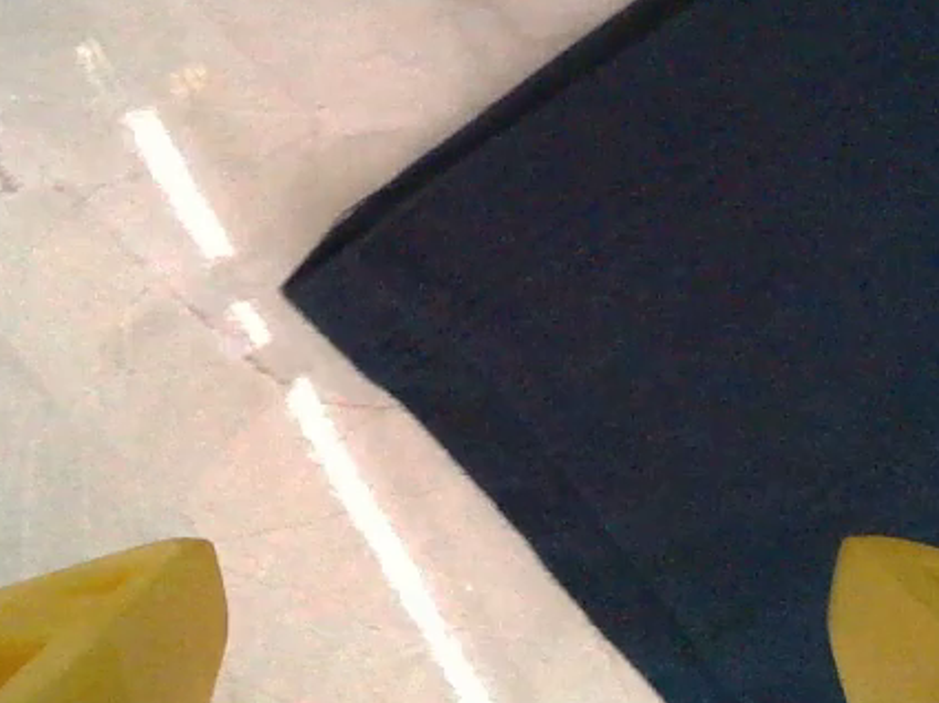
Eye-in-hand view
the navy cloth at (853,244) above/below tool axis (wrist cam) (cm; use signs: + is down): -1.7
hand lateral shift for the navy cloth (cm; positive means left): -5.0
